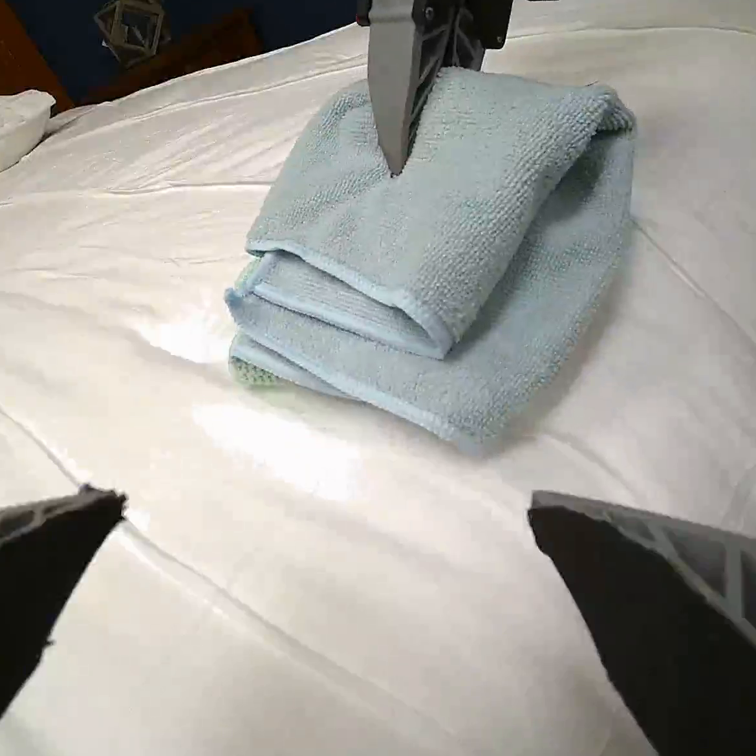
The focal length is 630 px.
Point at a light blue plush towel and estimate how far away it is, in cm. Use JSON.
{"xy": [438, 291], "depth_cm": 21.0}
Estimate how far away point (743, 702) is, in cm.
6.0
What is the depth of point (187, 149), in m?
0.653
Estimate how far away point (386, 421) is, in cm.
24.3
